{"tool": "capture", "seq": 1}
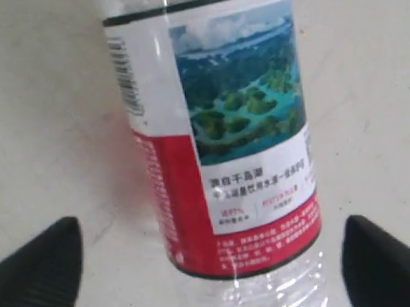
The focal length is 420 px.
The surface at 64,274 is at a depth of 9 cm.
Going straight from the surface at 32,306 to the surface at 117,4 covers 12 cm.
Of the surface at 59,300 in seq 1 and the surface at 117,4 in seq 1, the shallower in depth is the surface at 59,300 in seq 1.
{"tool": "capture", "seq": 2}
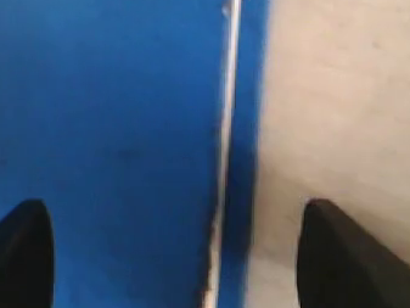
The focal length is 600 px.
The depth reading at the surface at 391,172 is 11 cm.
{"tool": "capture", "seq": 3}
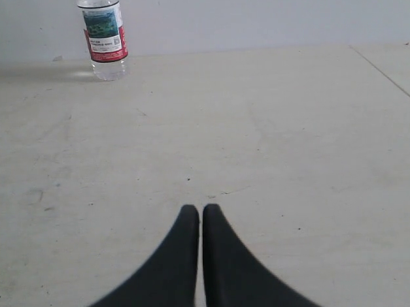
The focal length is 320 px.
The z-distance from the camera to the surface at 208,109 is 50 cm.
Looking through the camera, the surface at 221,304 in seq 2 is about 15 cm away.
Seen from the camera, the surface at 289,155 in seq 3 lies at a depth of 41 cm.
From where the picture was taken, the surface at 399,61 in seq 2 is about 11 cm away.
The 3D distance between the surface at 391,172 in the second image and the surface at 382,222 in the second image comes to 1 cm.
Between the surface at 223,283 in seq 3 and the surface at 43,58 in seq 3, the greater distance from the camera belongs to the surface at 43,58 in seq 3.
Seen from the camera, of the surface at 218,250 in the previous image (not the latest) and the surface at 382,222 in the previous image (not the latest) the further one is the surface at 218,250 in the previous image (not the latest).
